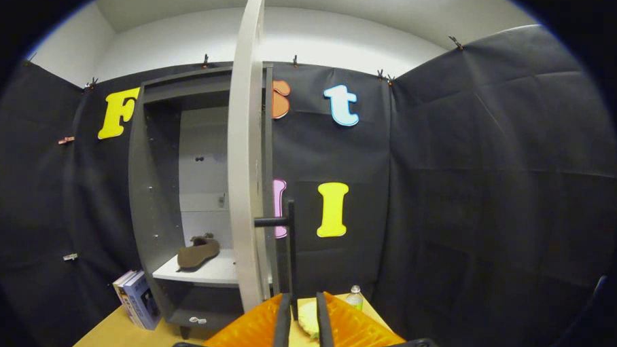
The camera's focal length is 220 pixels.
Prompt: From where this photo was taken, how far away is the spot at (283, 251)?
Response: Approx. 94.7 centimetres.

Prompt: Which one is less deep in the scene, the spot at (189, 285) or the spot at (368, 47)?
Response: The spot at (189, 285).

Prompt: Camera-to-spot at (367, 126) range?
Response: Approx. 107.6 centimetres.

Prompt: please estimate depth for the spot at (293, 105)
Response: Approx. 99.5 centimetres.

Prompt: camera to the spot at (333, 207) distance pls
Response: Approx. 103.0 centimetres.

